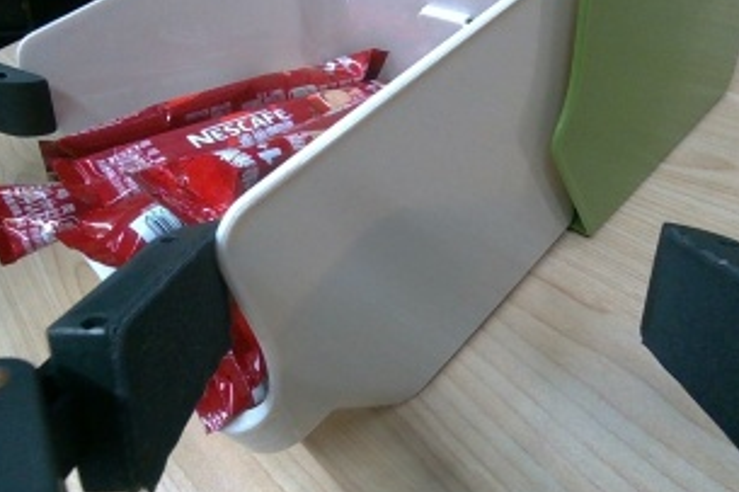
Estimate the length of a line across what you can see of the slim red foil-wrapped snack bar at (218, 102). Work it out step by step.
Physical span ≈ 13.1 cm
Edges: (53, 147), (384, 59)
Span in pixels = √((384 - 53)² + (147 - 59)²) = 342 px
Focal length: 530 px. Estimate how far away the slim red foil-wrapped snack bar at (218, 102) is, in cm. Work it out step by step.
Depth = focal length × physical span / span in pixels = 530 × 13.1 / 342 = 20.3 cm
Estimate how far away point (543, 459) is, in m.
0.159
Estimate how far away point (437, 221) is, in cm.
13.0
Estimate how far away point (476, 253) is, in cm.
16.3
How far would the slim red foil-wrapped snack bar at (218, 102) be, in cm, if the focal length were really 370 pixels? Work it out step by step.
Depth = focal length × physical span / span in pixels = 370 × 13.1 / 342 = 14.2 cm
